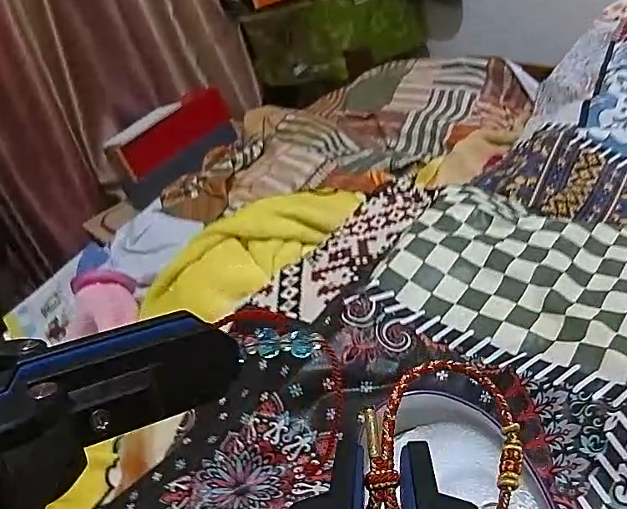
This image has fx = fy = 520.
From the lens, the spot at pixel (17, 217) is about 1.479 m away.
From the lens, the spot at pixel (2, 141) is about 1.384 m away.
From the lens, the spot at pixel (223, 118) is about 1.170 m away.
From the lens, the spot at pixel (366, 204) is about 0.397 m away.
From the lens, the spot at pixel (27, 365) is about 0.103 m away.
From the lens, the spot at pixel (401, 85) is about 1.028 m away.
